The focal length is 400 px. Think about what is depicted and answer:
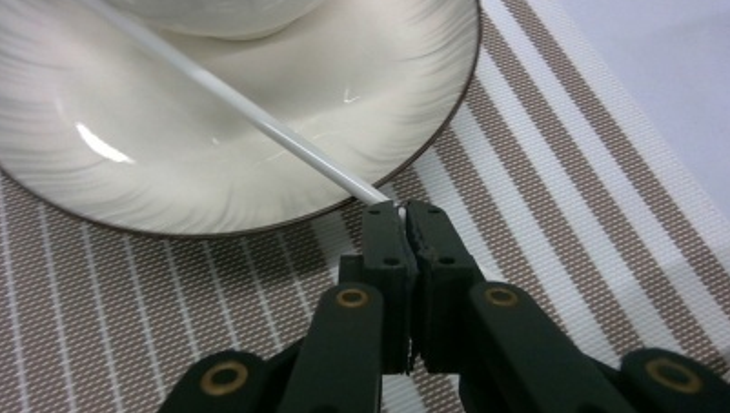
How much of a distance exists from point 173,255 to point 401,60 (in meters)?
0.12

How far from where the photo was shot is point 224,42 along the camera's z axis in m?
0.16

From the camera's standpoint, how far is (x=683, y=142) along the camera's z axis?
165 millimetres

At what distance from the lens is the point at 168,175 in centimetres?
14.2

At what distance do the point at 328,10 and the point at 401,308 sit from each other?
14.6 centimetres

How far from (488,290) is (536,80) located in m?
0.13

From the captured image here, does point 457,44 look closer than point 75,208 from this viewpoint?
No

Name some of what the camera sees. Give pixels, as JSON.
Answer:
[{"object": "thin white stick", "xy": [308, 153]}]

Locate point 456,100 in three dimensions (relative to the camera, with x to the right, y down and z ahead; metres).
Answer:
(0.030, -0.034, 0.128)

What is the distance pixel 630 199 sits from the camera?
154 mm

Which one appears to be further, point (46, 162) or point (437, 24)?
point (437, 24)

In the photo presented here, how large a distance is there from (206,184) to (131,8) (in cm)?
5.9

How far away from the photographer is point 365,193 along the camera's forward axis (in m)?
0.10

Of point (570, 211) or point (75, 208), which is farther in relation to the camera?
point (570, 211)

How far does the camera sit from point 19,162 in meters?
0.12

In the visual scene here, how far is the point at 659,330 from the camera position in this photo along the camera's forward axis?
0.14 m

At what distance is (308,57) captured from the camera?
0.545 feet

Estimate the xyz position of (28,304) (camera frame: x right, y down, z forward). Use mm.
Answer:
(-113, 33, 132)
